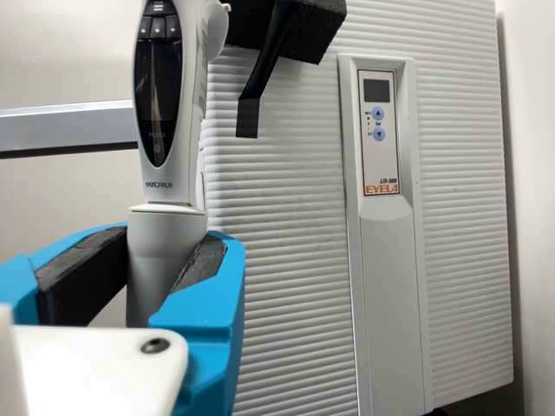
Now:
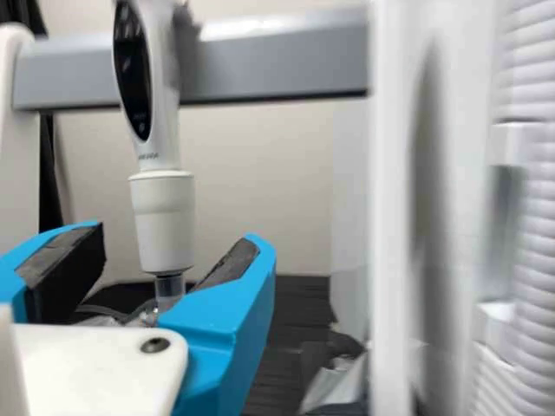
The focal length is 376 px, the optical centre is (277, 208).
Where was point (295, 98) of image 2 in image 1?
[98, 147]
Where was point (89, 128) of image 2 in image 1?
out of view
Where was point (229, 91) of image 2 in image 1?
[54, 143]
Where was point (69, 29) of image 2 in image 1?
out of view
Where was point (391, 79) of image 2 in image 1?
hidden
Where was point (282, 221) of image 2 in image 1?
hidden
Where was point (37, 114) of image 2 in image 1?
out of view
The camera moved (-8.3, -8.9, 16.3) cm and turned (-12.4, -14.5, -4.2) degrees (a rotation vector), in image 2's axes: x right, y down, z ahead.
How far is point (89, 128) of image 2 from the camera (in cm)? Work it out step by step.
In image 1: out of view, so can't triangulate
Depth by eye ≈ 101.6 cm
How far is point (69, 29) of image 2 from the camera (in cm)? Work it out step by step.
In image 1: out of view, so can't triangulate
Depth by eye ≈ 100.1 cm
